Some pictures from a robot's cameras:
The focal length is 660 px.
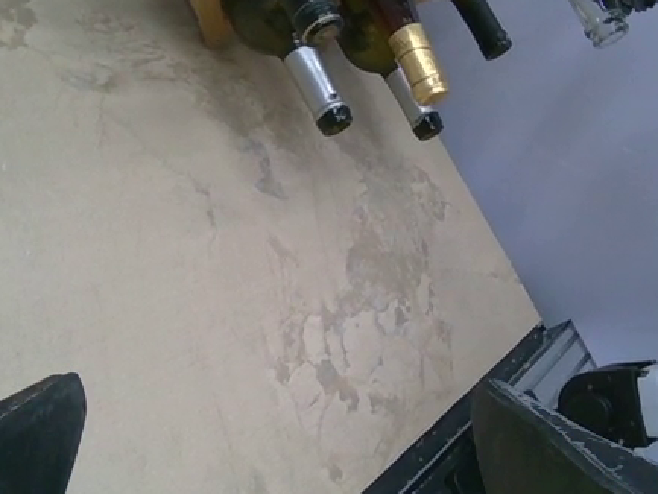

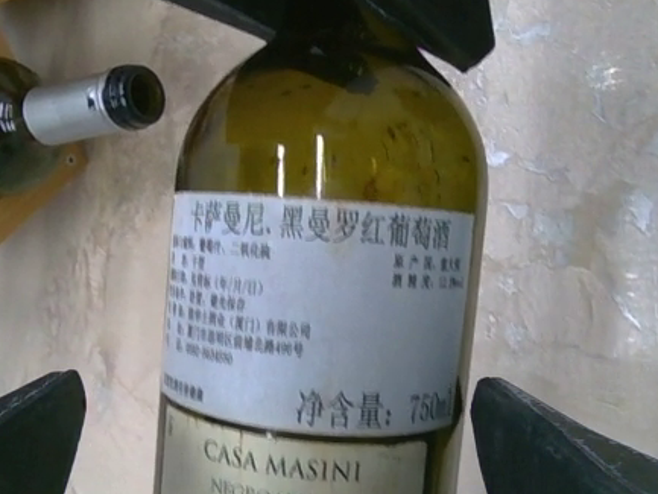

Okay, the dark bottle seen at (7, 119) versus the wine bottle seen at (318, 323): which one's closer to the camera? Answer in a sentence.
Of the dark bottle seen at (7, 119) and the wine bottle seen at (318, 323), the one in front from the camera's view is the wine bottle.
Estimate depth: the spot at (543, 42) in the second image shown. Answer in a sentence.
The camera's distance to the spot at (543, 42) in the second image shown comes out to 29.0 cm.
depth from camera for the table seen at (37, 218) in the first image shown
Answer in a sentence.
From the lens, the table seen at (37, 218) in the first image shown is about 39.2 cm away.
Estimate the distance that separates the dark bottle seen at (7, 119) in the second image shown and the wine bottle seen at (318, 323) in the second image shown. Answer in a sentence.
The direct distance between the dark bottle seen at (7, 119) in the second image shown and the wine bottle seen at (318, 323) in the second image shown works out to 26.5 cm.
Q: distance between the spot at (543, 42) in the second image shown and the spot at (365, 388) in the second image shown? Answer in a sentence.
The spot at (365, 388) in the second image shown lies at a distance from the spot at (543, 42) in the second image shown of about 21.8 cm.
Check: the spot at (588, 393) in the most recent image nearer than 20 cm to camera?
No
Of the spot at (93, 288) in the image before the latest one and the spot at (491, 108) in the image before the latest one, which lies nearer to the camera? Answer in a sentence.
From the camera's viewpoint, the closer of the spot at (93, 288) in the image before the latest one and the spot at (491, 108) in the image before the latest one is the spot at (93, 288) in the image before the latest one.
